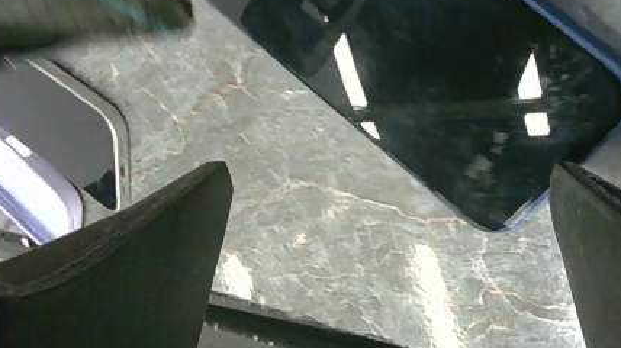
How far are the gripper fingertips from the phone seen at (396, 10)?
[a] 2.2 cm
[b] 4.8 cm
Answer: b
